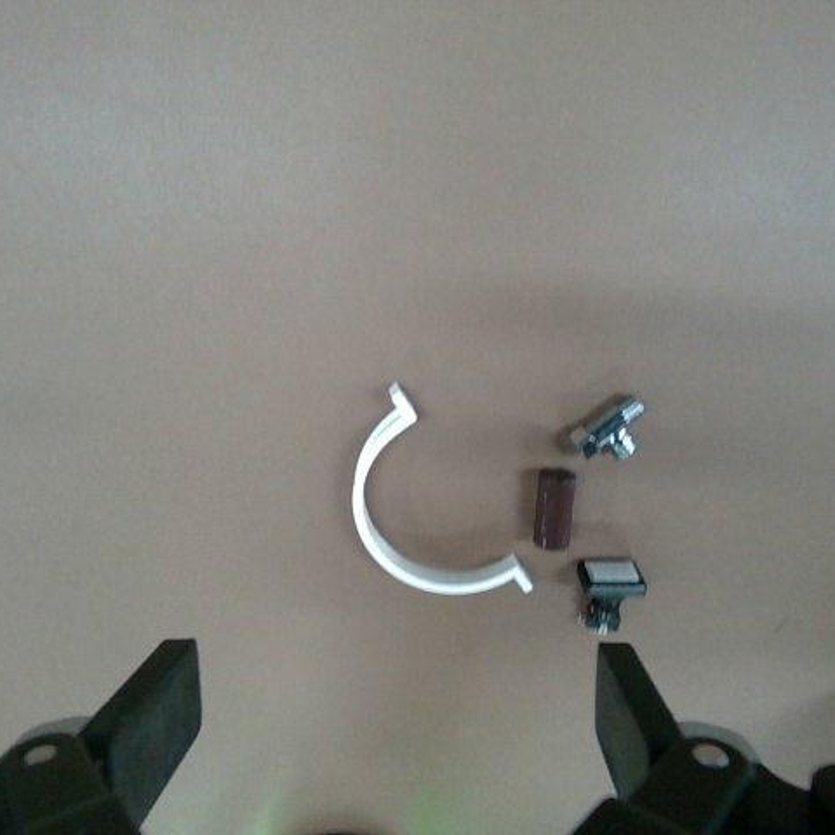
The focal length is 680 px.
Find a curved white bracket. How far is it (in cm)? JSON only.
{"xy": [425, 578], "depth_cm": 54.2}
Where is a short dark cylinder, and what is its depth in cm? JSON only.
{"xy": [557, 482], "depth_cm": 52.0}
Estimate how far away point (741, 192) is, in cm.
49.0
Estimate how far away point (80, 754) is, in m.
0.10
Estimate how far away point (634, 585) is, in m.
0.54
